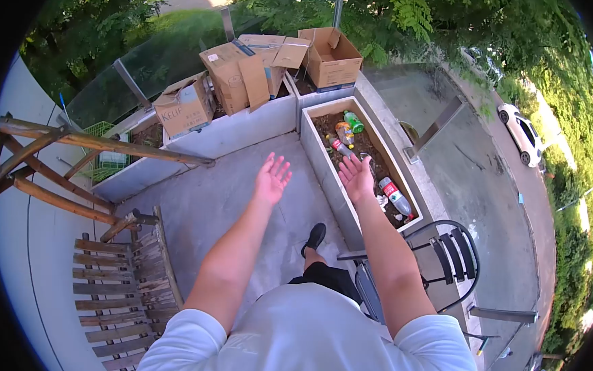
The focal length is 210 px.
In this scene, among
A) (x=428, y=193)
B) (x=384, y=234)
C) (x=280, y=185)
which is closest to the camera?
(x=384, y=234)

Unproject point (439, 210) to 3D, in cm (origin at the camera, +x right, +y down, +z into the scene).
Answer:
(93.1, 16.6, 112.7)

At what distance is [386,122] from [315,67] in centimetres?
63.1

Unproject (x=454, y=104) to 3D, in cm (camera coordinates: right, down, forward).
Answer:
(97.0, -50.5, 94.1)

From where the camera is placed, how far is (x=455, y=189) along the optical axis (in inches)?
66.61

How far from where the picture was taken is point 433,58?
7.677 ft

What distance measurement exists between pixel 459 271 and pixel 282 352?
108.0cm

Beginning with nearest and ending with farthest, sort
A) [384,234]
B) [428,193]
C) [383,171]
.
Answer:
[384,234] < [428,193] < [383,171]

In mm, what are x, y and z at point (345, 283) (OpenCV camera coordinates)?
(177, 359, 693)

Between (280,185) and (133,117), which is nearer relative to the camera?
(280,185)

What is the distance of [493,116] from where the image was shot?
1.528 meters

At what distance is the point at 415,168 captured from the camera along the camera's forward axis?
121.8cm

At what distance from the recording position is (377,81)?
1.936m

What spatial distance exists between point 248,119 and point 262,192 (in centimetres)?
108.1

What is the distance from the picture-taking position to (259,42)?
1161 mm

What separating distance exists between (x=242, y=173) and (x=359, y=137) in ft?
3.236

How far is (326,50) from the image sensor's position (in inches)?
58.37

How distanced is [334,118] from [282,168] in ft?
3.550

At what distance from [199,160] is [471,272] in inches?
81.03

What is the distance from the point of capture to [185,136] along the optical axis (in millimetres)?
1354

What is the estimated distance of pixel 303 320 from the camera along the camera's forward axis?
318 millimetres

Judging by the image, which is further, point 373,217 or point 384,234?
point 373,217

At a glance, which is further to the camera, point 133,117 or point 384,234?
point 133,117
